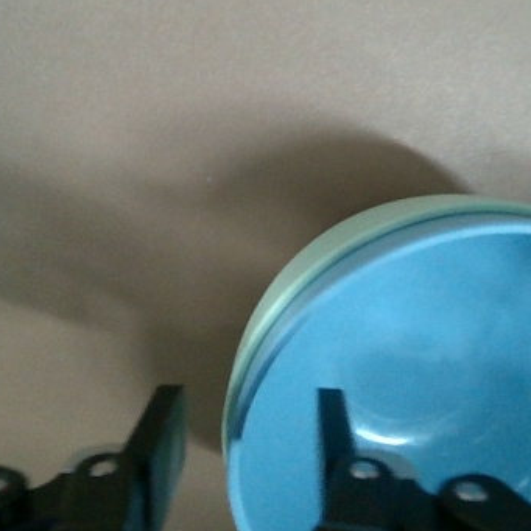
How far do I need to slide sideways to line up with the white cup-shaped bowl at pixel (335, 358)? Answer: This photo doesn't show any white cup-shaped bowl.
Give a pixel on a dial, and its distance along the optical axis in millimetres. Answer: I can't spot any dial.
